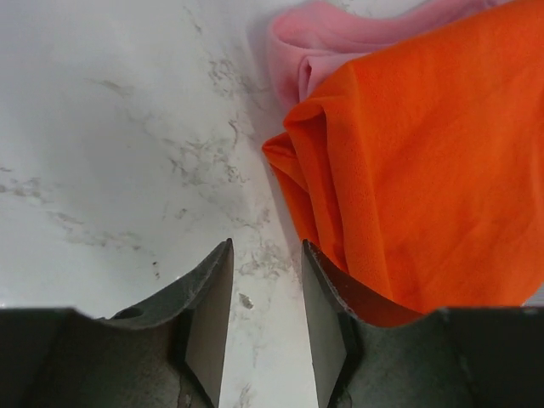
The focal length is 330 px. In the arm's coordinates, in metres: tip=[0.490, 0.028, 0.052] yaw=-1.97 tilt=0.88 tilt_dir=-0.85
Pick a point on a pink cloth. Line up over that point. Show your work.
Pink cloth: at (314, 37)
Spot straight below the gripper: (234, 237)
Error right in the picture ≈ 0.044 m
Error up in the picture ≈ 0.109 m
Picture right, in the arm's axes = (cos(yaw), sin(yaw)) = (cos(-1.97), sin(-1.97)) = (-0.389, -0.921)
Picture up, in the arm's axes = (-sin(yaw), cos(yaw)) = (0.921, -0.389)
Move = error right * picture right + error up * picture up = 0.044 * (-0.389, -0.921) + 0.109 * (0.921, -0.389) = (0.083, -0.083) m
Goal = tip + move = (0.490, 0.028) + (0.083, -0.083) = (0.573, -0.055) m
Length of the move = sqrt(0.083^2 + (-0.083)^2) = 0.117 m
Lined up before the move (within 0.02 m)? 0.117 >= 0.02, so no
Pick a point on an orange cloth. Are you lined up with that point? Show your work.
Orange cloth: at (409, 163)
Spot straight below the gripper: (234, 237)
Error right in the picture ≈ 0.080 m
Error up in the picture ≈ 0.039 m
Picture right, in the arm's axes = (cos(yaw), sin(yaw)) = (cos(-1.97), sin(-1.97)) = (-0.389, -0.921)
Picture up, in the arm's axes = (-sin(yaw), cos(yaw)) = (0.921, -0.389)
Move = error right * picture right + error up * picture up = 0.080 * (-0.389, -0.921) + 0.039 * (0.921, -0.389) = (0.005, -0.089) m
Goal = tip + move = (0.490, 0.028) + (0.005, -0.089) = (0.495, -0.061) m
Length of the move = sqrt(0.005^2 + (-0.089)^2) = 0.089 m
Lined up (within 0.02 m)? 0.089 >= 0.02, so no
